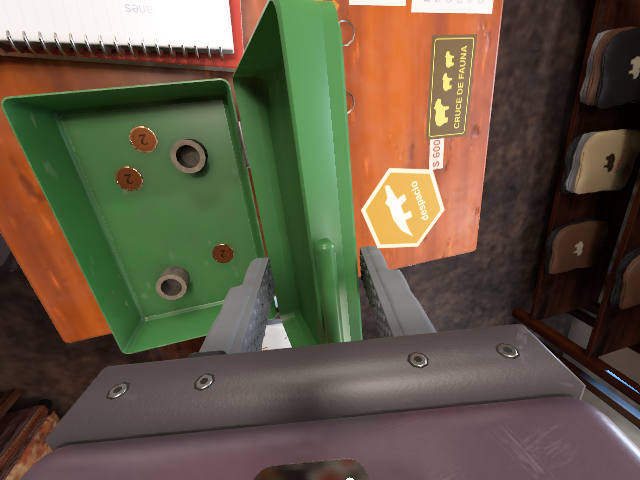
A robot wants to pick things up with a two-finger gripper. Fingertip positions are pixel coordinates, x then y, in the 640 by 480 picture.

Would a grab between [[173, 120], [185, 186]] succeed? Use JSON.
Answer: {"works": true}

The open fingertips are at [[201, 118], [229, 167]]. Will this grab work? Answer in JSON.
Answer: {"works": false, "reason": "slips"}

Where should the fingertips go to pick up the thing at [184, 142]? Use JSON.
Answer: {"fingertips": [[175, 129], [206, 178]]}

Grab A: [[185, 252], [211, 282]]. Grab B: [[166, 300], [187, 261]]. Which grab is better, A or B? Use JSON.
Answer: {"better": "B", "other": "misses"}

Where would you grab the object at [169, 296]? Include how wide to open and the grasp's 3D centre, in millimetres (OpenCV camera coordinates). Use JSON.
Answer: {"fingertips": [[149, 271], [197, 287]], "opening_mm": 54, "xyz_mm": [-170, 47, 334]}

